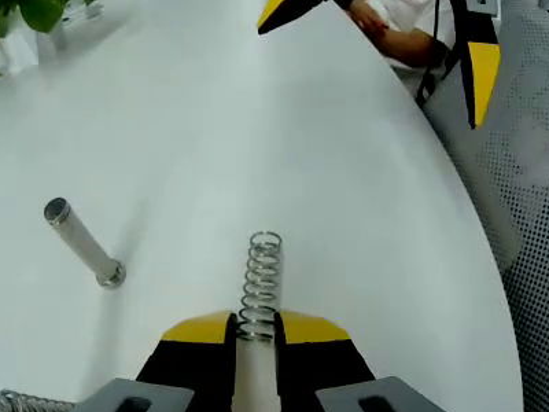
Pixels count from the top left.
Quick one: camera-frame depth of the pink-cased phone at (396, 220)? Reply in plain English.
This photo doesn't show any pink-cased phone.

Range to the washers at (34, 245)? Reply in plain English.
I can't find the washers in this picture.

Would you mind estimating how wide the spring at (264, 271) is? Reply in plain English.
Just about 1.7cm.

